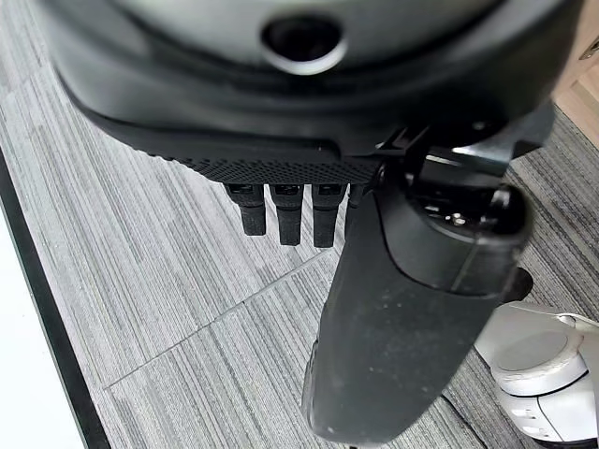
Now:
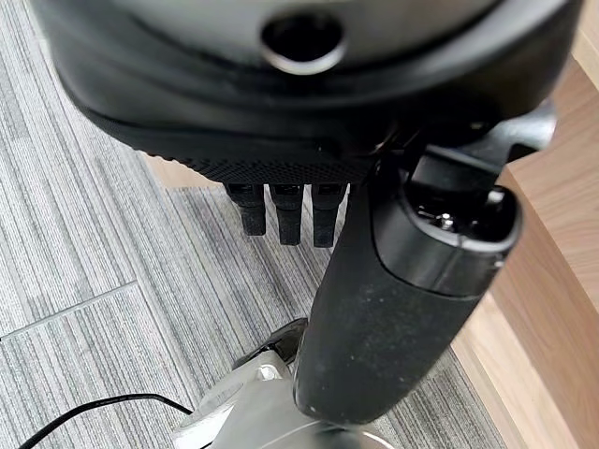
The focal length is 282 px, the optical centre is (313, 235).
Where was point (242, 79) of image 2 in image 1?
on the gripper
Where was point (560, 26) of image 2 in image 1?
on the gripper
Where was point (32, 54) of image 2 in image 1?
hidden
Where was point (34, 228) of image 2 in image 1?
hidden
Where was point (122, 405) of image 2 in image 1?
hidden
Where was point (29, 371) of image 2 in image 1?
[269, 325]
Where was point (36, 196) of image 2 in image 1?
hidden
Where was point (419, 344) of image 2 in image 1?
on the gripper
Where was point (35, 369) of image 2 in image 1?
[272, 323]
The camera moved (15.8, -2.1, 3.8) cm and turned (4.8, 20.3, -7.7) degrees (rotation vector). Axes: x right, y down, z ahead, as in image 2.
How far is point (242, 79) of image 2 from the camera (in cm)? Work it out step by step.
In image 1: it moves with the camera, so can't triangulate
Depth by eye ≈ 4.7 cm
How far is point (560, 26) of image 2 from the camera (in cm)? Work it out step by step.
In image 1: it moves with the camera, so can't triangulate
Depth by eye ≈ 4.4 cm
